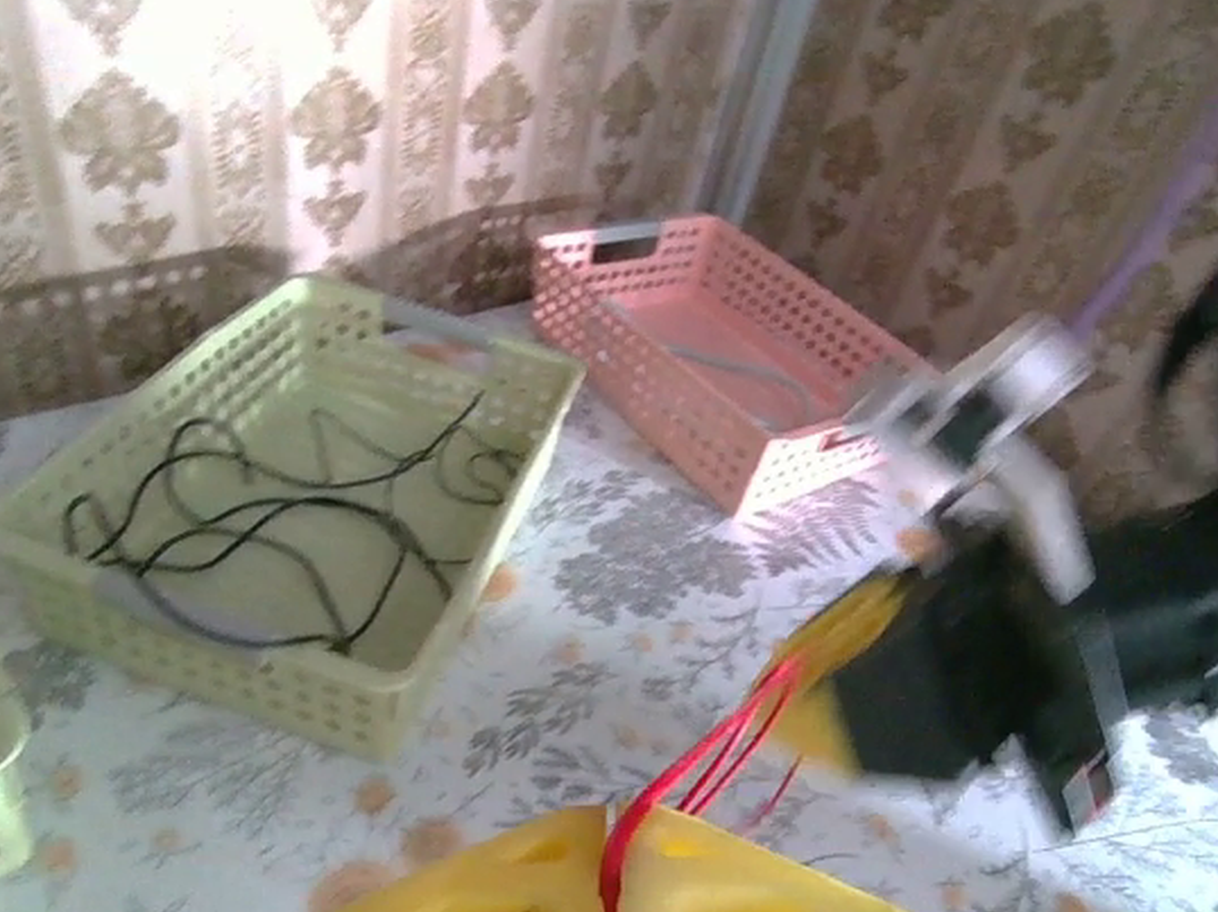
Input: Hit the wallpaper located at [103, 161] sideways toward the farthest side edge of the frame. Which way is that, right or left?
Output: right
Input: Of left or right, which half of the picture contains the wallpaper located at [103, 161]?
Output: left
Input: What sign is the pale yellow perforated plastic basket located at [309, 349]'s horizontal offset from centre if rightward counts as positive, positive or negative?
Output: negative
